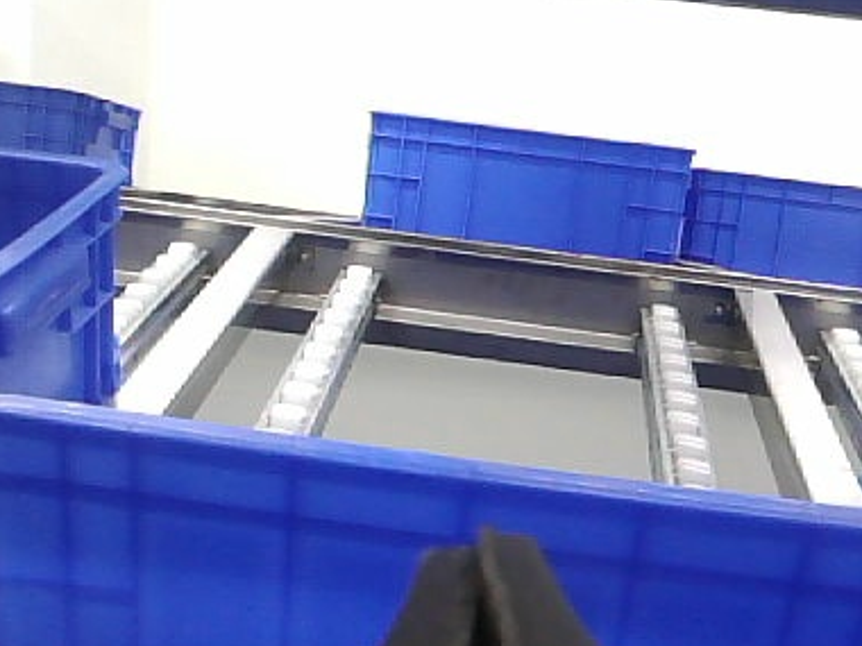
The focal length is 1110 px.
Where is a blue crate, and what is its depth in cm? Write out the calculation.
Position in the image: (588, 196)
Edge pixels: (371, 169), (682, 207)
Span in pixels = √((682 - 371)² + (207 - 169)²) = 313 px
Physical span ≈ 36.2 cm
Distance = focal length × physical span / span in pixels = 1110 × 36.2 / 313 = 128.4 cm
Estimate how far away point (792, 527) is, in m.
0.41
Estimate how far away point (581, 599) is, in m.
0.43
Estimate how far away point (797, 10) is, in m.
1.62
